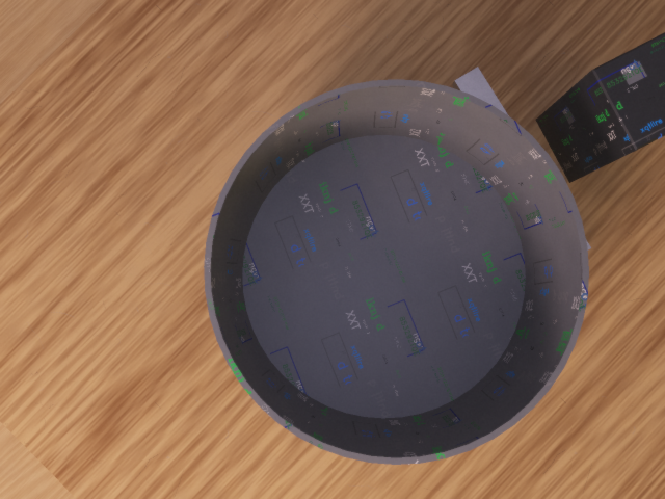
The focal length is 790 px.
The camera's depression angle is 86 degrees.
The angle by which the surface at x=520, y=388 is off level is 88 degrees.
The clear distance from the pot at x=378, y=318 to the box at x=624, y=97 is 3.1 cm.
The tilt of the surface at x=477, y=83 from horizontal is 0 degrees.
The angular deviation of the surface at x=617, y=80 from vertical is 90 degrees.
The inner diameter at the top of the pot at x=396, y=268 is 15.9 cm.
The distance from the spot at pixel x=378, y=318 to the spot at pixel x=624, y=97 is 16.4 cm.
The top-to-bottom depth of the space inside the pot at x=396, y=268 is 8.2 cm.
